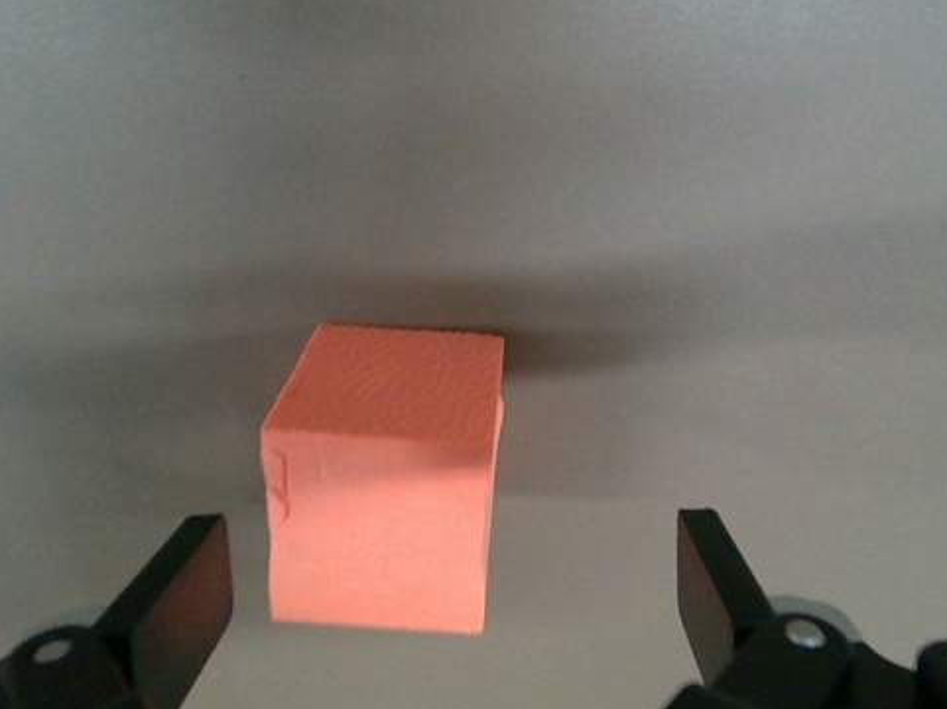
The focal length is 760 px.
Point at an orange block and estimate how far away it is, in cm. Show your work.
Position in the image: (378, 436)
Opposite edges: (368, 624), (388, 329)
Size in the image = √((388 - 368)² + (624 - 329)²) = 296 px
Physical size ≈ 8.6 cm
Depth = focal length · physical size / size in the image = 760 · 8.6 / 296 = 22.1 cm
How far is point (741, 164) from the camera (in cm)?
22.2
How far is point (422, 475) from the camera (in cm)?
20.1
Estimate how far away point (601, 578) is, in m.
0.28
